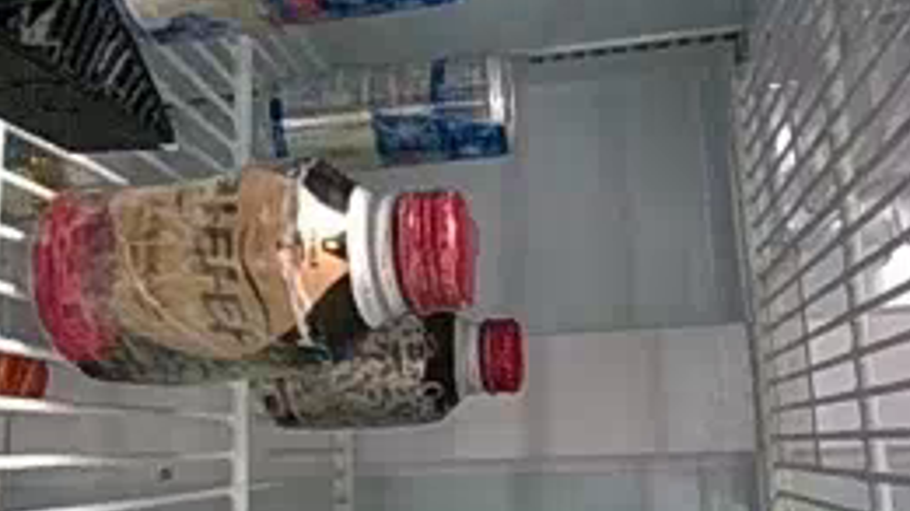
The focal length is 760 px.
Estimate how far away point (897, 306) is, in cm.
47.7
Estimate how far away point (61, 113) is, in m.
0.154
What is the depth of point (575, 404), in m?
0.507
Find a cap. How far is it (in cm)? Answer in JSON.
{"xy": [432, 211], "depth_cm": 22.4}
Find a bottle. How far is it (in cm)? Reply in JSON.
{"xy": [215, 278], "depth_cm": 21.1}
